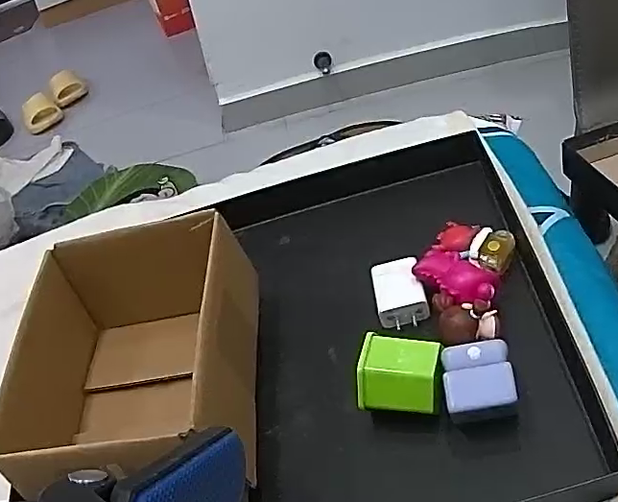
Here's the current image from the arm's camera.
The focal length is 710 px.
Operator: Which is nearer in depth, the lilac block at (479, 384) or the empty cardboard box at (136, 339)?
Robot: lilac block
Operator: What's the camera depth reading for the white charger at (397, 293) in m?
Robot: 0.540
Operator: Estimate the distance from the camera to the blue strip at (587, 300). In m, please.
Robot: 0.500
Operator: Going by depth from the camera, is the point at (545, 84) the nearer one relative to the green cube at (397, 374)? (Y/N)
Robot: N
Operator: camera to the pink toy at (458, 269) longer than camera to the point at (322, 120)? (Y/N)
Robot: N
